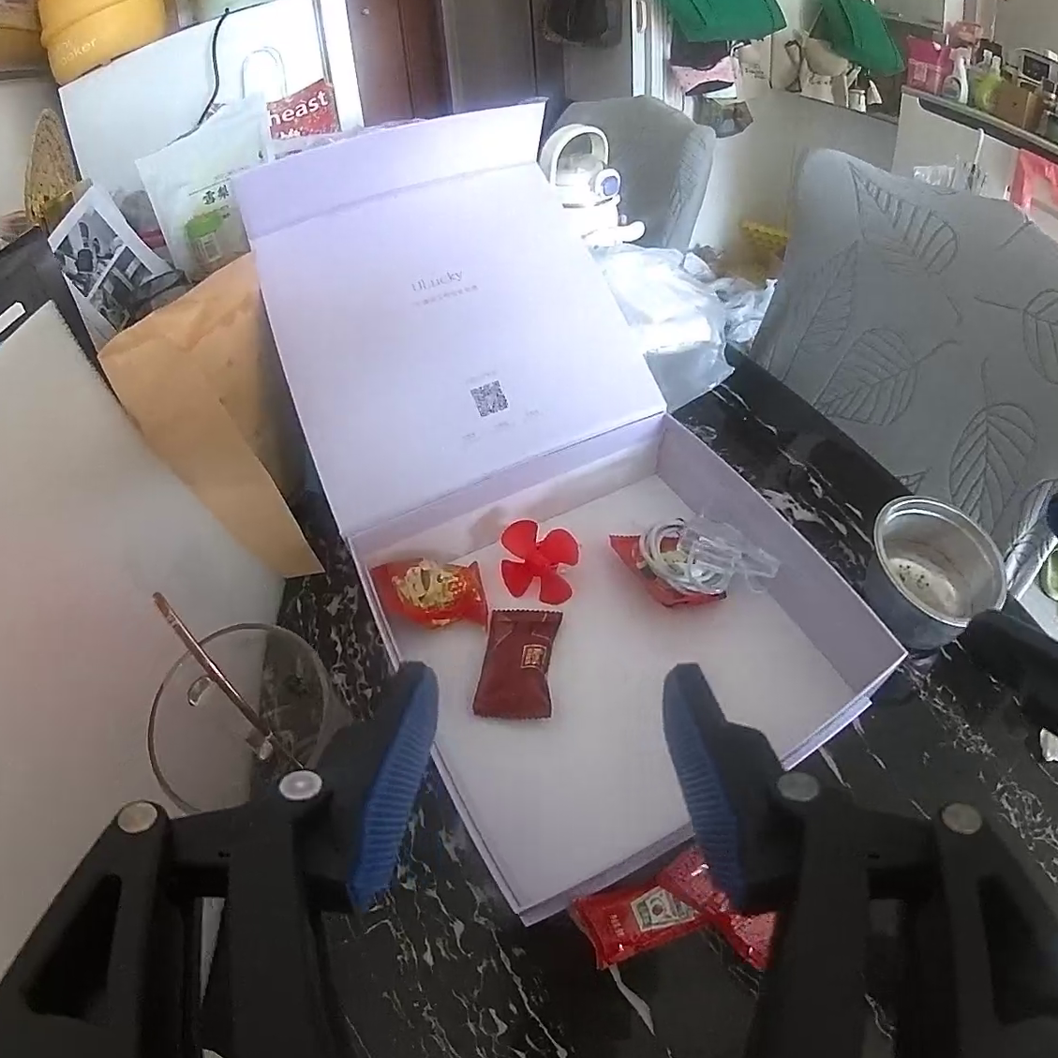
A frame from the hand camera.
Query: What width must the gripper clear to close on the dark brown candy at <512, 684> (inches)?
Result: It measures about 1.4 in.
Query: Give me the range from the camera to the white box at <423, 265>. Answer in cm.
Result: About 34.9 cm.
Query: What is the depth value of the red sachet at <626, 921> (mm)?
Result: Depth: 215 mm.
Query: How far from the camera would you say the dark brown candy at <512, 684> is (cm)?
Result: Around 29.6 cm.
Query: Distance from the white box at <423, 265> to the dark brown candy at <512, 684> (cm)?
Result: Roughly 26.9 cm in a straight line.
